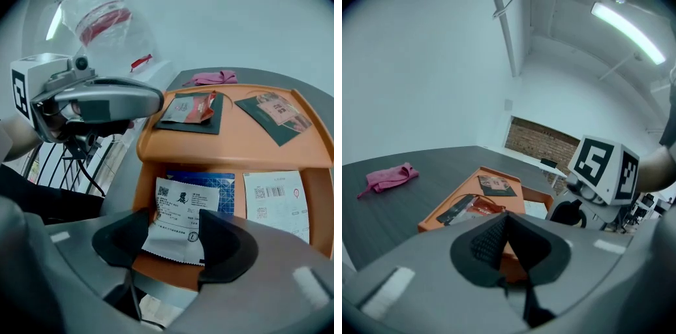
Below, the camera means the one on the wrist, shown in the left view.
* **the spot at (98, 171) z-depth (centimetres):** 167.5
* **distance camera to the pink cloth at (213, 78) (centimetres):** 23.5
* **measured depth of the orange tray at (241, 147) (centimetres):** 7.4
